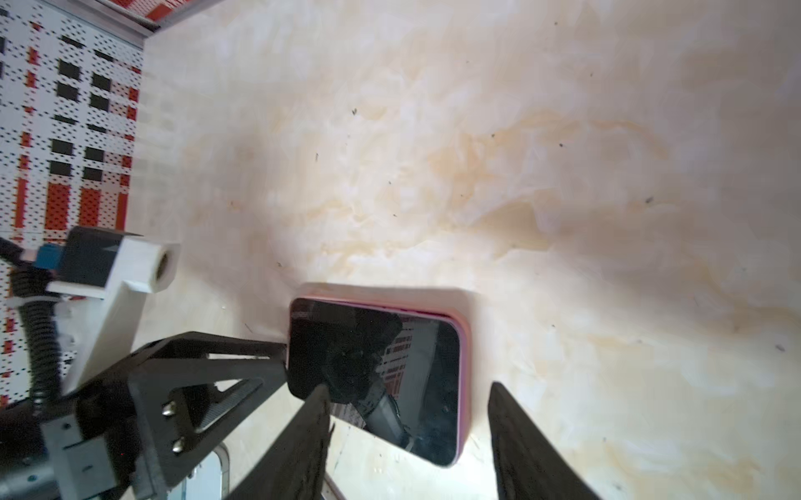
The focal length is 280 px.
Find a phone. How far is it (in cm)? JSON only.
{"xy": [385, 353], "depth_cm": 17.8}
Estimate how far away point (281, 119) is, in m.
0.26
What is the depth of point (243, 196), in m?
0.28
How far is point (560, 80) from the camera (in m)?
0.14
